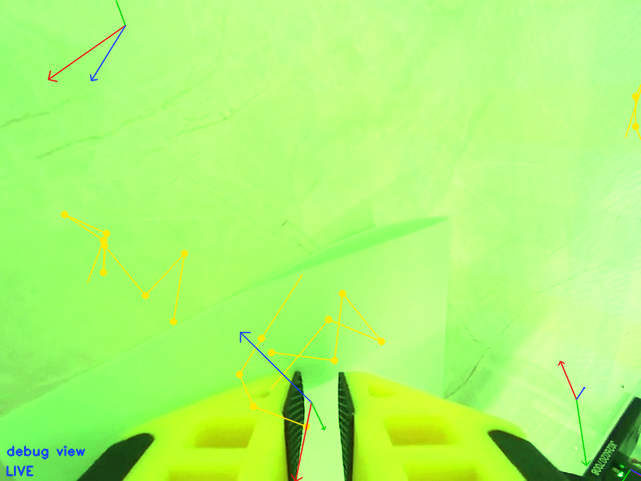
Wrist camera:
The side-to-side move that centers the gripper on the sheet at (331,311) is 0.003 meters right.
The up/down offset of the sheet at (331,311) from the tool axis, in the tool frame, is 0.017 meters up.
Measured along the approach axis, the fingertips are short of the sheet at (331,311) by 0.008 meters.
